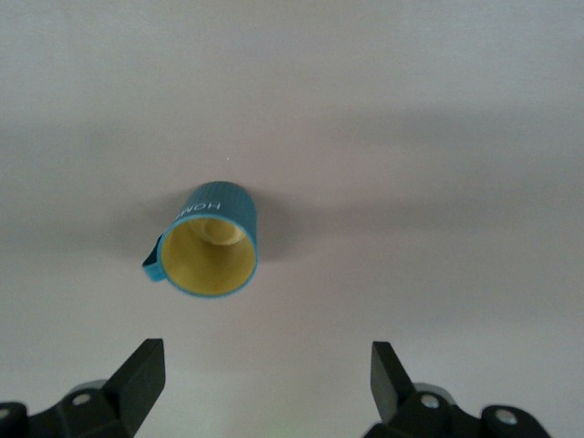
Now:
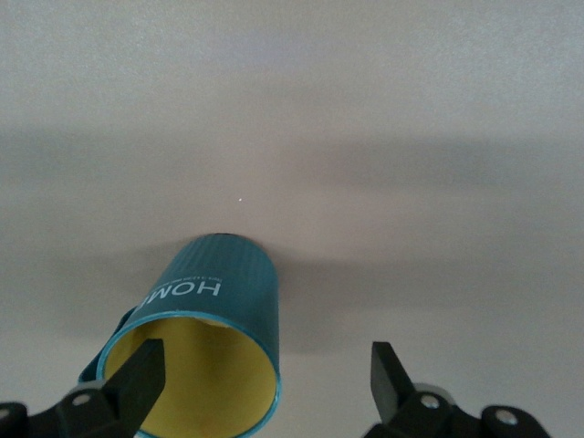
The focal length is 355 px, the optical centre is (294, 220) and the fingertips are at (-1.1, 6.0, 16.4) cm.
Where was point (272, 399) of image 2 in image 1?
[252, 266]
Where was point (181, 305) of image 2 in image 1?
[200, 212]
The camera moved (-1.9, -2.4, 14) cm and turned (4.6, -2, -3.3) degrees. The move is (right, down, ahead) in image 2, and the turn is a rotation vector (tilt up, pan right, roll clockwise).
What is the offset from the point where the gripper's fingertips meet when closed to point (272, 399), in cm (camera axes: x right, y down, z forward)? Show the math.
Same point in image 1: (252, 266)
Lens distortion: small
With the camera's turn undone = (252, 266) rotated by (-4.6, 2, 3.3) degrees = (261, 293)
Disparity in y = 293 − 399 = -106 px
Pixels from centre = 293 − 220 = 73 px
Depth = (focal length × move down − pixels from centre × move ahead) ÷ disparity = (355 × (-2.4) − 73 × 14) ÷ (-106) = (-852 − 1022) ÷ (-106) = -1874 ÷ (-106) = 17.7 cm
Right of the camera = (x − centre x) × depth ÷ focal length = (272 − 294) × 17.7 ÷ 355 = -1.1 cm
Down from the camera = (y − centre y) × depth ÷ focal length = (399 − 220) × 17.7 ÷ 355 = 8.9 cm
Offset = (right, down, depth) − fingertips = (-1.1, 8.9, 17.7) − (-1.1, 6.0, 16.4) = (0.0, 2.9, 1.3) cm
Would the fingertips close on that exact spot? no
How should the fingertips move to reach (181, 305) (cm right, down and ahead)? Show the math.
Same point in image 1: (200, 212)
Lens distortion: small
With the camera's turn undone = (200, 212) rotated by (-4.6, 2, 3.3) degrees = (213, 235)
Disparity in y = 235 − 305 = -70 px
Pixels from centre = 235 − 220 = 15 px
Depth = (focal length × move down − pixels from centre × move ahead) ÷ disparity = (355 × (-2.4) − 15 × 14) ÷ (-70) = (-852 − 210) ÷ (-70) = -1062 ÷ (-70) = 15.2 cm
Right of the camera = (x − centre x) × depth ÷ focal length = (181 − 294) × 15.2 ÷ 355 = -4.8 cm
Down from the camera = (y − centre y) × depth ÷ focal length = (305 − 220) × 15.2 ÷ 355 = 3.6 cm
Offset = (right, down, depth) − fingertips = (-4.8, 3.6, 15.2) − (-1.1, 6.0, 16.4) = (-3.7, -2.4, -1.2) cm
Would the fingertips close on that exact spot? no
